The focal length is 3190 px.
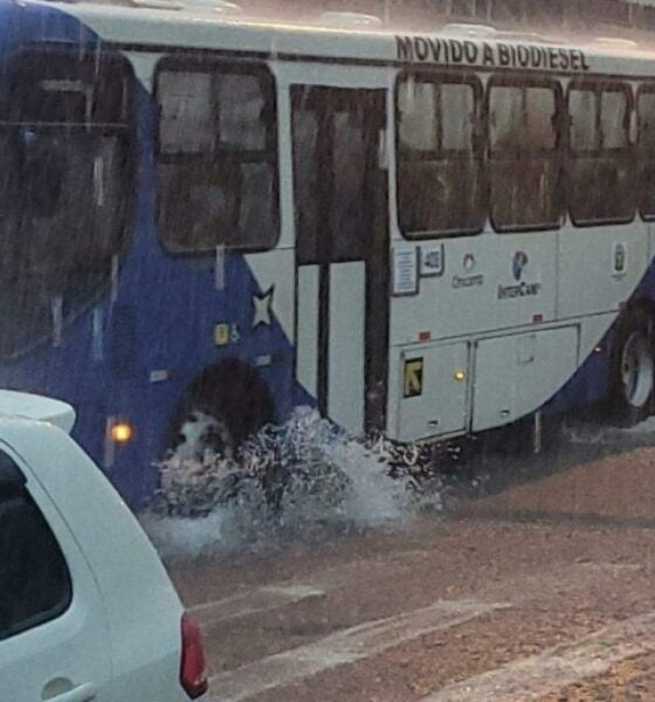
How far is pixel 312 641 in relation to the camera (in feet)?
47.8

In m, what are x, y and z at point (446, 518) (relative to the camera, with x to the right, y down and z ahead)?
(0.76, 1.08, 20.53)

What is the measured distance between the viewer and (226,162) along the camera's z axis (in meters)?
19.5

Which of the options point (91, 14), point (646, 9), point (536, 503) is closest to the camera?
point (91, 14)

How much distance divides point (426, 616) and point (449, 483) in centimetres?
784

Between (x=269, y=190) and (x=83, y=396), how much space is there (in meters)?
2.70

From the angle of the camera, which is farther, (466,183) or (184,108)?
(466,183)

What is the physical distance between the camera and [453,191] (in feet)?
75.9

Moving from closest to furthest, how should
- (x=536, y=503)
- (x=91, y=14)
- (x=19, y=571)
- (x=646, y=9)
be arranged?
(x=19, y=571) < (x=91, y=14) < (x=536, y=503) < (x=646, y=9)

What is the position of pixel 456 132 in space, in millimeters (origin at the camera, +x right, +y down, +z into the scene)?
(938, -1583, 23158)

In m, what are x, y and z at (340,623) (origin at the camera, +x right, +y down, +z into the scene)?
(0.06, 1.30, 15.24)

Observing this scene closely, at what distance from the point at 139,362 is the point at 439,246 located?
478 centimetres

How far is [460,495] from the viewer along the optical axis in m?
22.3

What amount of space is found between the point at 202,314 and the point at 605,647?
549cm

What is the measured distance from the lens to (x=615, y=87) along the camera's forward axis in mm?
27095

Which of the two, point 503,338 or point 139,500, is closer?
point 139,500

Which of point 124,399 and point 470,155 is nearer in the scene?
point 124,399

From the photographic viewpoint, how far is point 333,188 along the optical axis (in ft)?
68.5

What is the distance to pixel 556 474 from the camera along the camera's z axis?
77.5 ft

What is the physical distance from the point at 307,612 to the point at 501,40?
976 cm

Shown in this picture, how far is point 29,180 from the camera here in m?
17.4

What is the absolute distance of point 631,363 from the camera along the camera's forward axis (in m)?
28.3

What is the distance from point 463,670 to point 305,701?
105 centimetres
